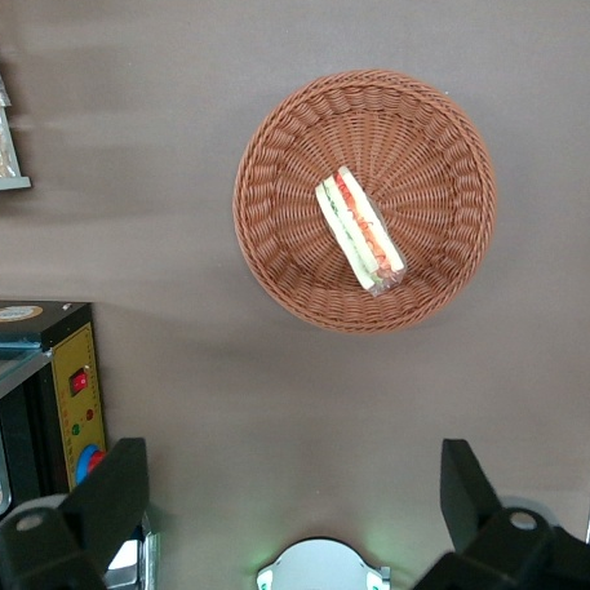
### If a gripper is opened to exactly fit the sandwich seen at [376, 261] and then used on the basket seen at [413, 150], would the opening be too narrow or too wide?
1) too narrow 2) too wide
1

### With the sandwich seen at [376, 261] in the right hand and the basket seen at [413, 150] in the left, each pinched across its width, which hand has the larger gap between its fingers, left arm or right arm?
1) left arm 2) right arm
1

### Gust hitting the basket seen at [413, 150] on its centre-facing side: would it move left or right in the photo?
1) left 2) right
2

